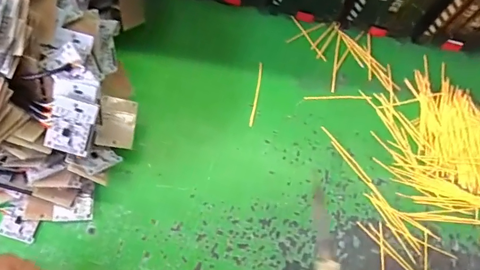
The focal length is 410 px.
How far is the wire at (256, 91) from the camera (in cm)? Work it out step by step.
Endpoints: (262, 62), (250, 127)
Physical span: about 5.0 cm
Apparent span = sqrt((262 - 250)^2 + (127 - 62)^2) = 66 px
Depth = focal length * physical span / apparent span = 410 * 5.0 / 66 = 31.1 cm
